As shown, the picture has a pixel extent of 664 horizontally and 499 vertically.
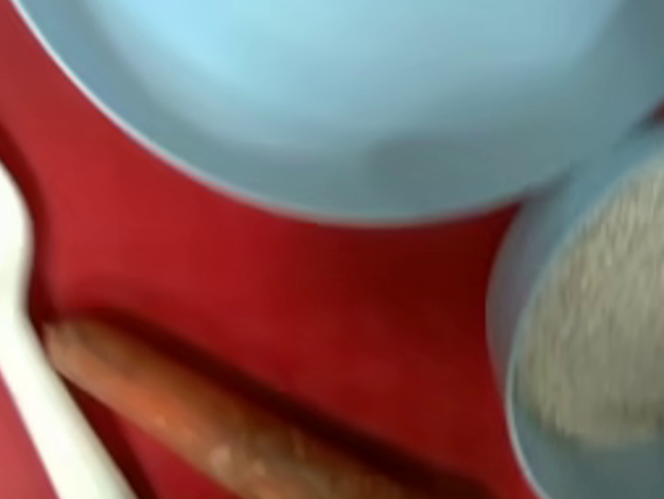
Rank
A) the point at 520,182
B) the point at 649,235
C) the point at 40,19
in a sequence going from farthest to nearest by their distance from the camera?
1. the point at 649,235
2. the point at 520,182
3. the point at 40,19

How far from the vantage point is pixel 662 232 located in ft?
0.769

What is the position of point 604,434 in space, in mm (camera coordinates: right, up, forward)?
(81, -55, 252)

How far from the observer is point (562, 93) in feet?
0.703

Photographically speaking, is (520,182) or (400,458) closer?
(520,182)

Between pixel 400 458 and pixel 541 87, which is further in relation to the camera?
pixel 400 458

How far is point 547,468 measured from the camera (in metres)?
0.228

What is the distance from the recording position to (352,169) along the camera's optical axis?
0.693ft

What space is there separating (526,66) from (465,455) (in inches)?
4.73

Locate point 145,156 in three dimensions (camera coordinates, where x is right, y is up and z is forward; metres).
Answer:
(-0.046, 0.023, 0.212)

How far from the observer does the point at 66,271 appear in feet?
0.716

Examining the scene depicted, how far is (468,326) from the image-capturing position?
0.810 feet

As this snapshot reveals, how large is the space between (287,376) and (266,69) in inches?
3.41

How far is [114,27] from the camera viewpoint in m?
0.198

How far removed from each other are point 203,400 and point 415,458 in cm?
7.5

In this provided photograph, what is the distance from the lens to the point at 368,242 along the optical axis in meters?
0.232

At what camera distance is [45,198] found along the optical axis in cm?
21.1

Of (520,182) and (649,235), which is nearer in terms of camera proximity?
(520,182)

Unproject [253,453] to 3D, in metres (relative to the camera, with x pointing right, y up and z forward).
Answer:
(-0.021, -0.054, 0.222)

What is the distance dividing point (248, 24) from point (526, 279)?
0.292 feet

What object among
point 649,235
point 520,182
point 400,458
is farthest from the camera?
point 400,458

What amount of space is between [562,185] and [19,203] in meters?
0.132

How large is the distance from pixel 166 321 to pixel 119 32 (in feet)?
0.250
